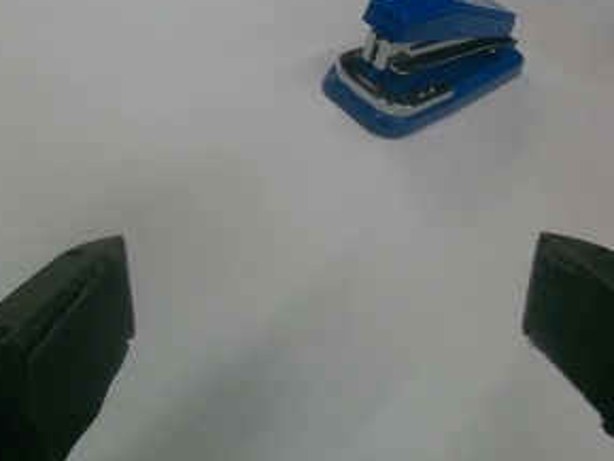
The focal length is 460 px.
far object the spot at (x=215, y=408) vs the spot at (x=581, y=149)	the spot at (x=581, y=149)
the spot at (x=389, y=202) camera depth	8 inches
shallower of the spot at (x=234, y=238) and the spot at (x=315, y=408)	the spot at (x=315, y=408)
the spot at (x=400, y=353) distance from lens	6 inches
the spot at (x=593, y=436) distance from lens	6 inches
distance the spot at (x=389, y=202) to the spot at (x=234, y=238)	3 inches
